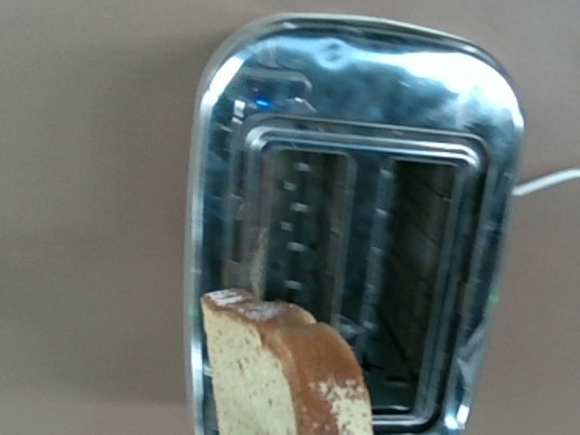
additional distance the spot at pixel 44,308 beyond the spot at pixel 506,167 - 19.2 centimeters.
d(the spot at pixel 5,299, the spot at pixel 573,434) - 51.5 centimeters.
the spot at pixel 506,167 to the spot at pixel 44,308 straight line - 35.7 centimeters.
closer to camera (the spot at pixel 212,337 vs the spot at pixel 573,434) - The spot at pixel 212,337.
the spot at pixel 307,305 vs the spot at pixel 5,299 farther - The spot at pixel 5,299.
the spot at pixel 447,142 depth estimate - 27.5 centimeters.
